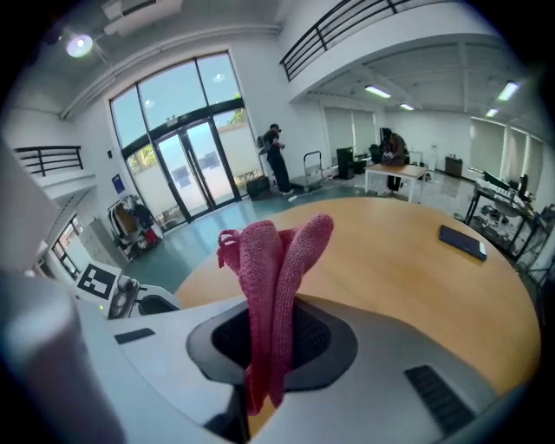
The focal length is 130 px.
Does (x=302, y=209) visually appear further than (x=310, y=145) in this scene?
No

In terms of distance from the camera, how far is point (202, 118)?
2519 mm

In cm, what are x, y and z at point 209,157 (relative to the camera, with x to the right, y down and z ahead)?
(-174.4, -184.3, 307.6)

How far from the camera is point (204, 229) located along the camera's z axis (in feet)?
9.147

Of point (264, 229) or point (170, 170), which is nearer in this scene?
point (264, 229)

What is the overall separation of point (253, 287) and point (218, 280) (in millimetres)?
313

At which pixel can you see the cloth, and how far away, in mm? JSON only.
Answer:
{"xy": [273, 261], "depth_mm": 89}

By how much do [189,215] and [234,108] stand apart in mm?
3146

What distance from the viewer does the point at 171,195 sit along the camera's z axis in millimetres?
2943

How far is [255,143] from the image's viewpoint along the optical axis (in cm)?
324.6

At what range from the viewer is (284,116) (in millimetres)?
2967

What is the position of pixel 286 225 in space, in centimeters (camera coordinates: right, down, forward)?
(4.3, -0.4, 47.8)

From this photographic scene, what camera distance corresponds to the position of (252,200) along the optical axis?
348.7cm

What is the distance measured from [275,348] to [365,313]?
0.189ft

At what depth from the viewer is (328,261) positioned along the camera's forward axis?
29.4cm

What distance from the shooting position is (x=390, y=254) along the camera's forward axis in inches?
9.76

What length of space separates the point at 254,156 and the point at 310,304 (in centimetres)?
395.5

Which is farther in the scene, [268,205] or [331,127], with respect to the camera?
[331,127]
